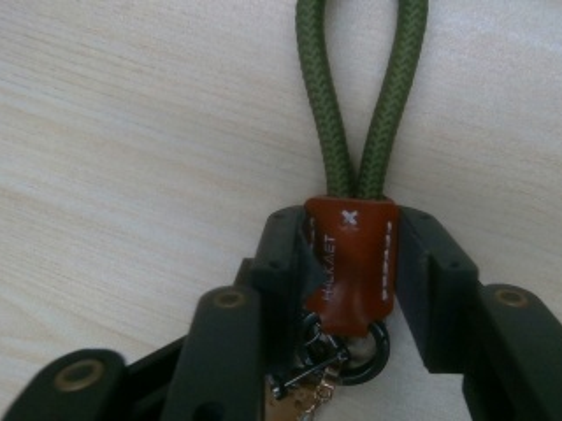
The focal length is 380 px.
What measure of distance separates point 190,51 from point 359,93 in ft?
0.167

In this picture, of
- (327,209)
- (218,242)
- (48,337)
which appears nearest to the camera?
(327,209)

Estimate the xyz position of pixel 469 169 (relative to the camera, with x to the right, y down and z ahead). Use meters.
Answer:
(0.054, -0.012, 0.105)

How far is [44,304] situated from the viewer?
0.146 metres

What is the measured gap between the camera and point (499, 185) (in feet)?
0.340

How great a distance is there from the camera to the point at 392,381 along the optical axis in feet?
0.409

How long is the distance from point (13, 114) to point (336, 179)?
0.110 meters

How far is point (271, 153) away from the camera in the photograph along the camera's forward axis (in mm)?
116

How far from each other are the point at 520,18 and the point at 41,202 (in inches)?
6.19

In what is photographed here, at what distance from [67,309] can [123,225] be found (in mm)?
42

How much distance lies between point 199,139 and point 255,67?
1.08 inches

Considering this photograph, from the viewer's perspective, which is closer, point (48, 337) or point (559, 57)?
point (559, 57)

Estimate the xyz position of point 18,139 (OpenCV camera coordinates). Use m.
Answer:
(-0.086, -0.023, 0.132)

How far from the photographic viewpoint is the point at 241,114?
11.5cm

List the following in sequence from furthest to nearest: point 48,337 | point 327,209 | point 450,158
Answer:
point 48,337, point 450,158, point 327,209

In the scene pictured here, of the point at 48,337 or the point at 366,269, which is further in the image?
the point at 48,337

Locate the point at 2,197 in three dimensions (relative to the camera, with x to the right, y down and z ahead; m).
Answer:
(-0.095, -0.005, 0.139)

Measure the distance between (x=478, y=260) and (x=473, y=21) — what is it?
67 mm

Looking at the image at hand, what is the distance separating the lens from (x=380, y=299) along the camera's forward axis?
89 mm

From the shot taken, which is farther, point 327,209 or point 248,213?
point 248,213

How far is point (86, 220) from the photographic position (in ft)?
0.441

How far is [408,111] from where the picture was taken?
0.340ft

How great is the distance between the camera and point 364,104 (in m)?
0.102
